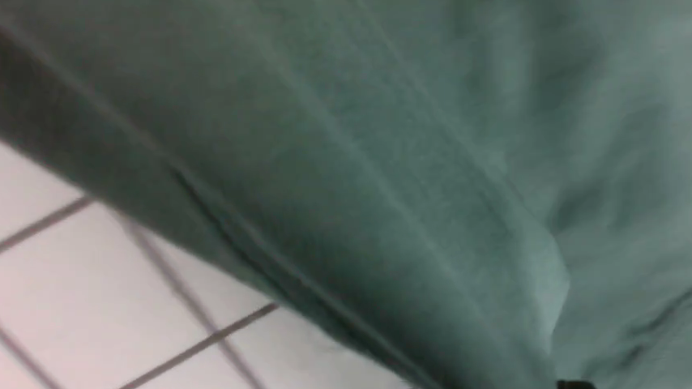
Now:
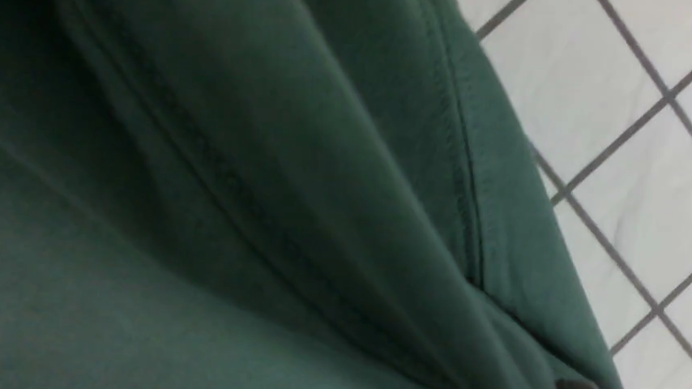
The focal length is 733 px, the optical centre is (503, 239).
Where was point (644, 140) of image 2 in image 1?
out of view
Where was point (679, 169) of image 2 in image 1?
out of view
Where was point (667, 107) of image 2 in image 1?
out of view
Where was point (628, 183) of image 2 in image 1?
out of view
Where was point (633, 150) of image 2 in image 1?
out of view
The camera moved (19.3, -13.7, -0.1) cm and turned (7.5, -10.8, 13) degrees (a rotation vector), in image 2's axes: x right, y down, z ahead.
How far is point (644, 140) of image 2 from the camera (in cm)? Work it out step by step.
Same point in image 1: out of view, so can't triangulate
Estimated depth ≈ 27.0 cm
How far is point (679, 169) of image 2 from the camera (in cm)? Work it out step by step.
Same point in image 1: out of view, so can't triangulate
Estimated depth ≈ 27.7 cm
